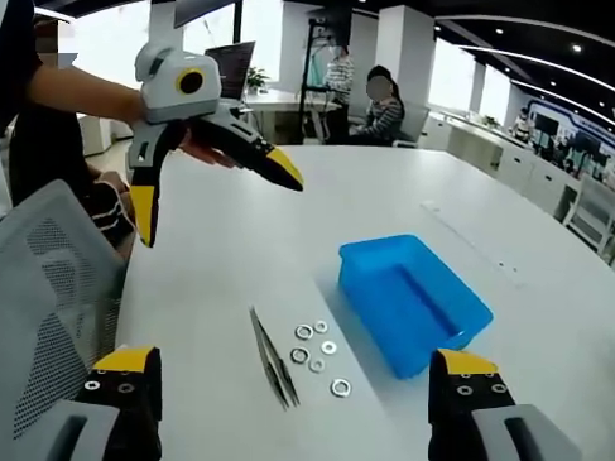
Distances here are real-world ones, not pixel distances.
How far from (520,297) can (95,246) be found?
0.63 m

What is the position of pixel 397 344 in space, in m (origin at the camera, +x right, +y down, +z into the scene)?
(0.084, 0.105, 0.222)

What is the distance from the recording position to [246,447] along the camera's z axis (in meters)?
0.16

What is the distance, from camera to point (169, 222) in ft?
1.35

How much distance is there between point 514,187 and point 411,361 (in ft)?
8.82

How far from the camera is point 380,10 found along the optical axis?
3338mm

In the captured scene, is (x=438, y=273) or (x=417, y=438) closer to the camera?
(x=417, y=438)

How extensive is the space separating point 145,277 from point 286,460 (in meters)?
0.27

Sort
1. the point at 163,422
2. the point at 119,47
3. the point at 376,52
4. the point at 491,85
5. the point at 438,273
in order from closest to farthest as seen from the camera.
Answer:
1. the point at 163,422
2. the point at 438,273
3. the point at 119,47
4. the point at 376,52
5. the point at 491,85

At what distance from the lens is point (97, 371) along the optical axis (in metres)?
0.06

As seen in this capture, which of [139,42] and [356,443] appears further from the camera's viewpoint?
[139,42]

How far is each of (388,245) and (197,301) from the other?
24.8 centimetres

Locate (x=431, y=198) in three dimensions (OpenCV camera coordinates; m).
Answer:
(0.302, -0.077, 0.600)

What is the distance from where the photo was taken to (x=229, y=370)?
0.22 m

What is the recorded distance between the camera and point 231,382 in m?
0.21

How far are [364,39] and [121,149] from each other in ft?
14.66

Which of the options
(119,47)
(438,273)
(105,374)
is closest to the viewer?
(105,374)

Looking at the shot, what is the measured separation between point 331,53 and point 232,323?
2181 millimetres

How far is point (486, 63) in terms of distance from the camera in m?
4.30

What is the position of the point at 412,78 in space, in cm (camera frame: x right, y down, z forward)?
(173.7, -248.1, 363.2)

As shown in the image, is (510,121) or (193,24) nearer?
(193,24)

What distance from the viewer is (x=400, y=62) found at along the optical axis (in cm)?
341.9

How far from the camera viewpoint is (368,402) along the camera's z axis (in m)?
0.20
